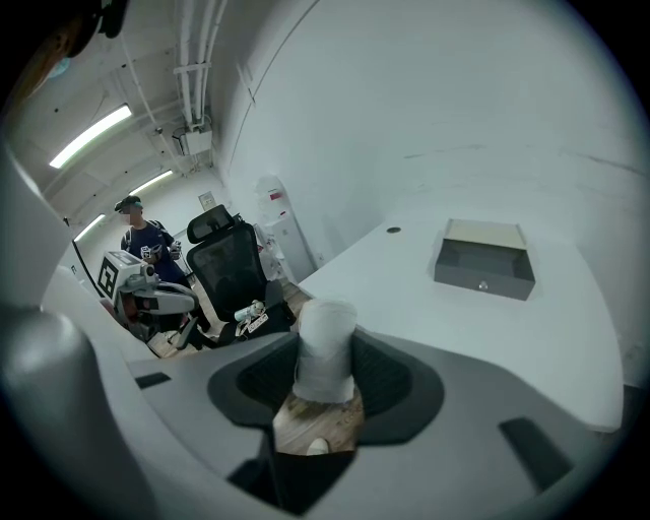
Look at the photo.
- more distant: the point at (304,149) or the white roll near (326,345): the point at (304,149)
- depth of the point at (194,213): 3870mm
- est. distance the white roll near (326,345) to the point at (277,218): 1624mm
